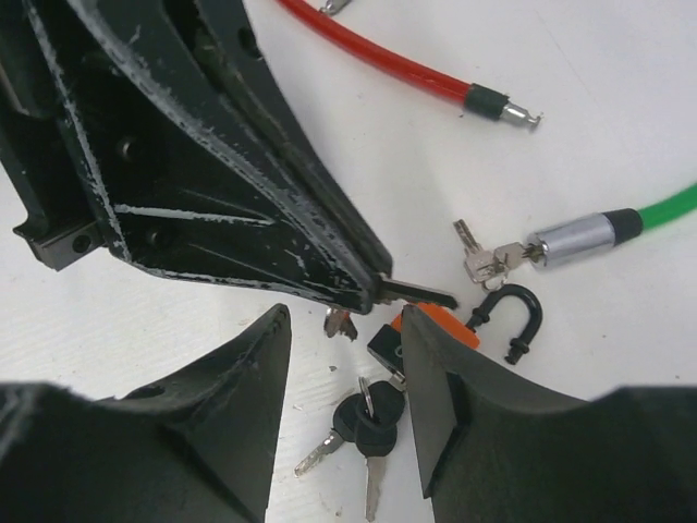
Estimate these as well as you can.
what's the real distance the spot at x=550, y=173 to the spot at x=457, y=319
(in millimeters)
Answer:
Roughly 110 millimetres
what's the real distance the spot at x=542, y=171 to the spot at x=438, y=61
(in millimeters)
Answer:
Roughly 109 millimetres
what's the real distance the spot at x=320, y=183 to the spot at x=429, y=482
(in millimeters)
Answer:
Roughly 81 millimetres
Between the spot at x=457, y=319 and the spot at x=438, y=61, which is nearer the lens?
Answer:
The spot at x=457, y=319
